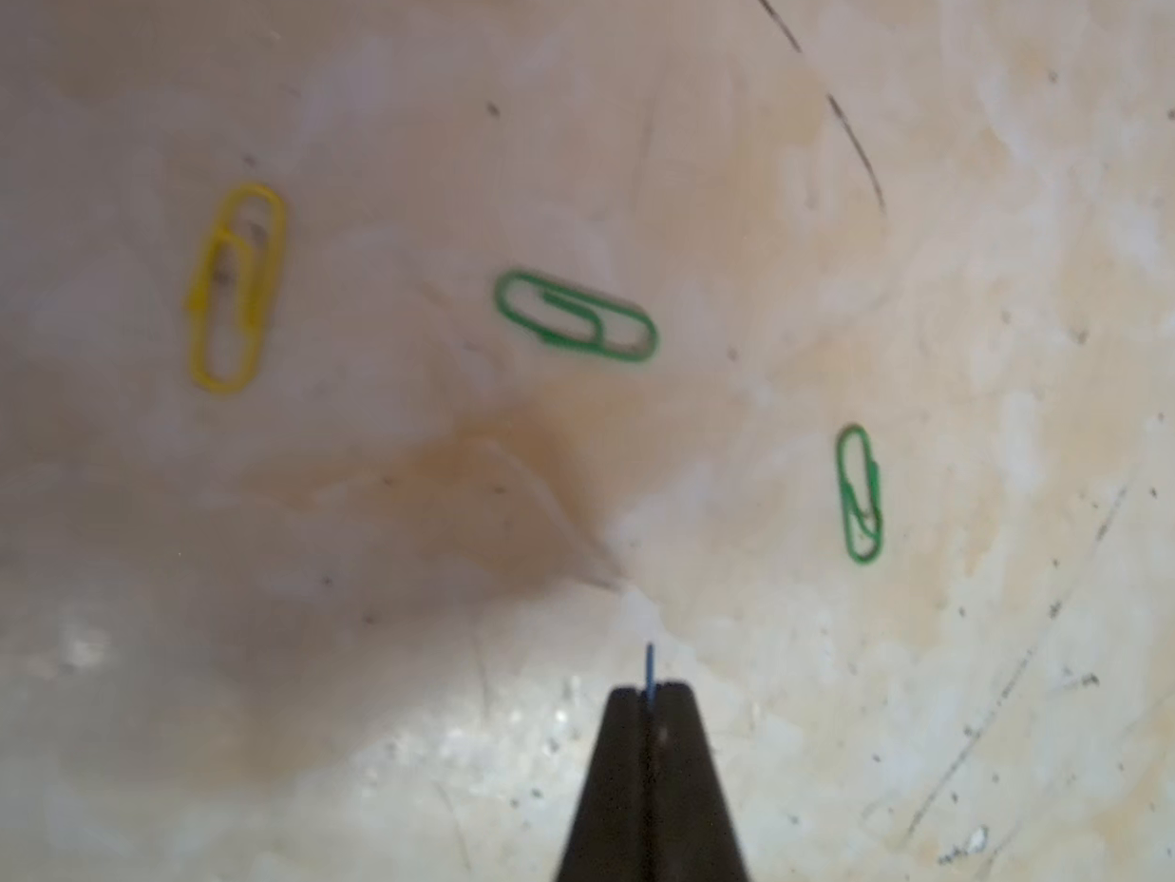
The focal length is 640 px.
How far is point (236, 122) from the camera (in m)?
0.091
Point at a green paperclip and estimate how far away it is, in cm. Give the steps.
Pixel: (569, 298)
Edges: (495, 294), (656, 345)
Apparent size = sqrt((656 - 495)**2 + (345 - 294)**2) = 169 px
Physical size ~ 2.9 cm
Depth = focal length * physical size / apparent size = 640 * 2.9 / 169 = 11.0 cm
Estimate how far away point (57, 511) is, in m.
0.089
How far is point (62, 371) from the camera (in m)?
0.087
